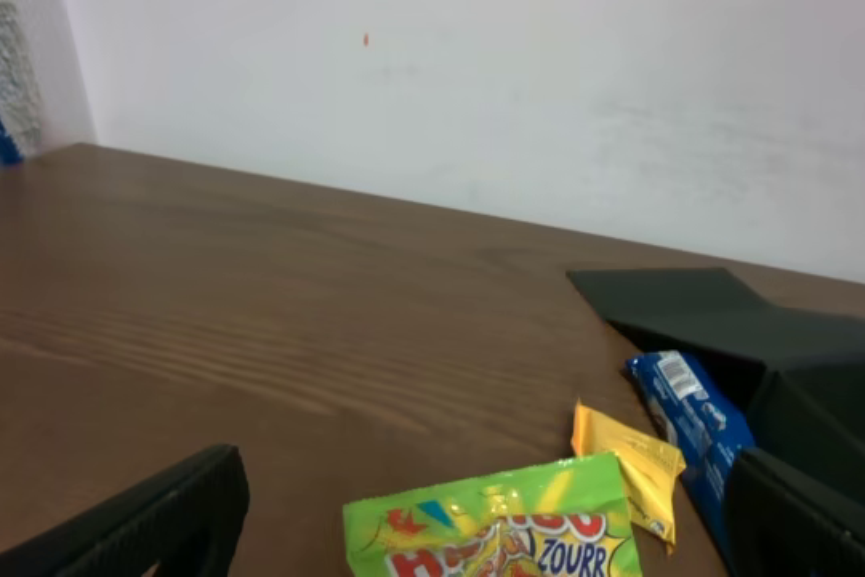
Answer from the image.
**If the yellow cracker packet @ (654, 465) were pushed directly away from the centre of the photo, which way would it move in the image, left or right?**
Right

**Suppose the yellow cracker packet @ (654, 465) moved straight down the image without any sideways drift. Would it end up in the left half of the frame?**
No

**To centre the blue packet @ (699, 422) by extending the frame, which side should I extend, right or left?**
Right

